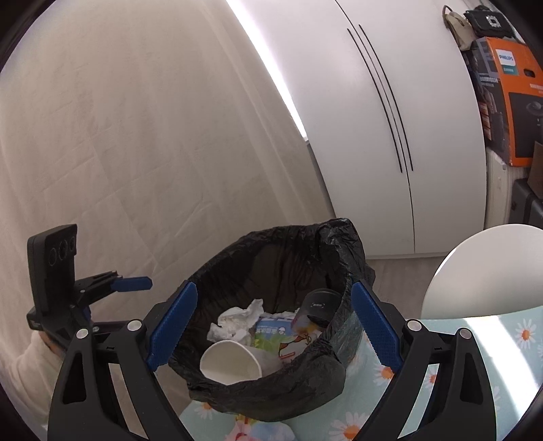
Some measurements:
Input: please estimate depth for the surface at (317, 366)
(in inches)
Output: Approximately 4.8in.
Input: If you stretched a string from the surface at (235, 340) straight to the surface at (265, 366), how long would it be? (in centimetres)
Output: Approximately 10.0cm.
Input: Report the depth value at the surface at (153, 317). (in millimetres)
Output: Approximately 74mm.
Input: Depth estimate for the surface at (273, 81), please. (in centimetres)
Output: Approximately 89.8cm.
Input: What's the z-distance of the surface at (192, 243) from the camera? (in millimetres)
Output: Approximately 542mm.
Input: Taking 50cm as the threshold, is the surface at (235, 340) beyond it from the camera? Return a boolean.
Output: False
